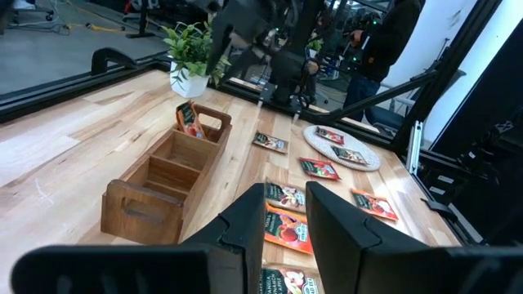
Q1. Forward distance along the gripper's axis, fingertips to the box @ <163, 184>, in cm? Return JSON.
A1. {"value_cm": 20.0}

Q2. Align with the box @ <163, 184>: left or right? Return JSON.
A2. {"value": "left"}

